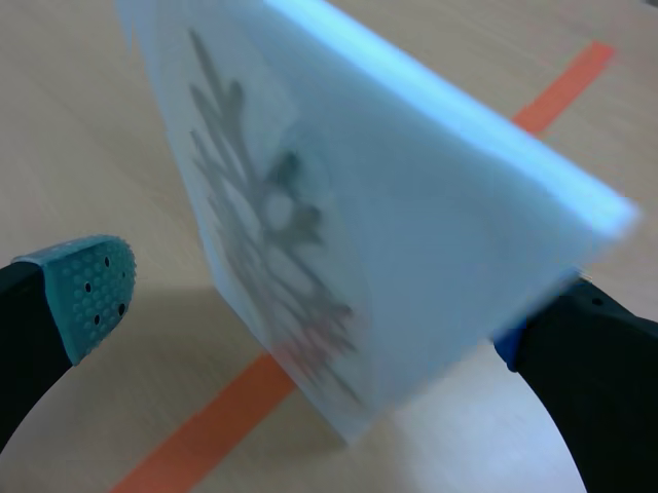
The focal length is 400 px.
[INFO] the surface at (519, 395) vs the surface at (89, 199) nearer: The surface at (519, 395)
[INFO] the surface at (624, 169) depth from viewpoint: 25.2 centimetres
[INFO] lens-to-surface at (210, 379) distance: 17.2 centimetres
[INFO] the surface at (110, 53) distance to camera: 29.0 centimetres
[INFO] range the surface at (301, 467) to the surface at (210, 379): 5.3 centimetres
[INFO] the surface at (301, 467) z distance from camera: 15.6 centimetres
